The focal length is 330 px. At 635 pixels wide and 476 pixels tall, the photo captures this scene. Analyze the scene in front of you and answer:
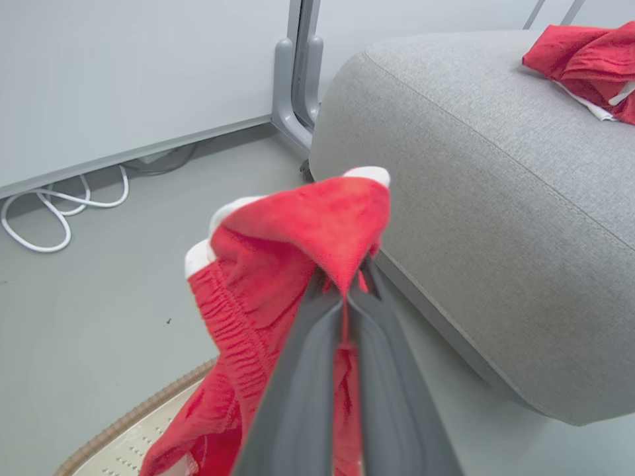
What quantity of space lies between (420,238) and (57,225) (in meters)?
0.59

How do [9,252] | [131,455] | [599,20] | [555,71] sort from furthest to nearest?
[599,20] → [9,252] → [555,71] → [131,455]

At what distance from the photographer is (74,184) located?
631mm

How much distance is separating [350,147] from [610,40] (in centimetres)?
32.6

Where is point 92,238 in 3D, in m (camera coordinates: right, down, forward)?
(-0.374, 0.001, 0.572)

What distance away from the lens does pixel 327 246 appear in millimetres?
85

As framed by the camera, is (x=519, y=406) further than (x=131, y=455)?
Yes

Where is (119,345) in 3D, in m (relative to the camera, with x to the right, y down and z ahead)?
(-0.272, 0.148, 0.474)

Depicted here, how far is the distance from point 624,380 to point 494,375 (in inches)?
5.97

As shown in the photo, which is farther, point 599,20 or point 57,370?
point 599,20

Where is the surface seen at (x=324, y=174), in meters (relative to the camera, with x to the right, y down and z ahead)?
(0.012, -0.105, 0.526)

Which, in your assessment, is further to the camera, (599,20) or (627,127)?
(599,20)

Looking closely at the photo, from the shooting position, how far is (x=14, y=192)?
530 mm

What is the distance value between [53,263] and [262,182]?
1.235ft

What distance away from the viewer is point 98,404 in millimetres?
428

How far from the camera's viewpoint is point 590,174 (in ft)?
0.91

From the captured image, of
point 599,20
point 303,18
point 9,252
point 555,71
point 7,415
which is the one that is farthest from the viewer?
point 599,20

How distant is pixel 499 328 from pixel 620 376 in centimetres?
11.6

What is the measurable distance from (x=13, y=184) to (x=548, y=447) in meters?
0.90

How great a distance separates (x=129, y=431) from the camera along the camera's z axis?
11.65 inches

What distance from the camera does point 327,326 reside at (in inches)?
2.77

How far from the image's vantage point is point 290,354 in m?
0.06

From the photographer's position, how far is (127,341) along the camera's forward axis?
47.9cm
